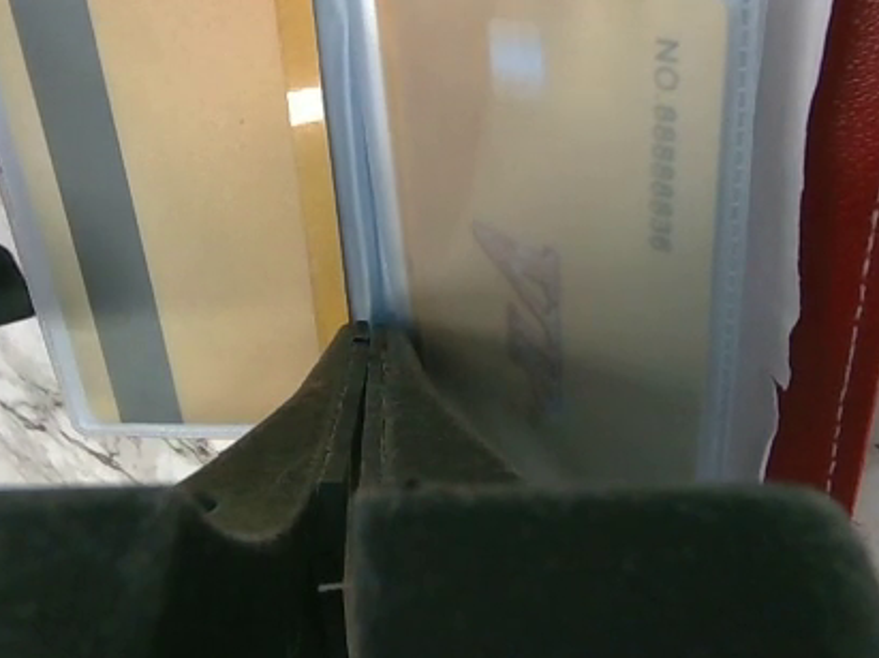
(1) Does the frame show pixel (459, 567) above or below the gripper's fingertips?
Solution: below
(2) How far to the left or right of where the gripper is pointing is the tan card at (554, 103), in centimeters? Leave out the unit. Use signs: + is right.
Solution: +2.3
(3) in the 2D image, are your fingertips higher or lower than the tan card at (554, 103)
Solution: lower
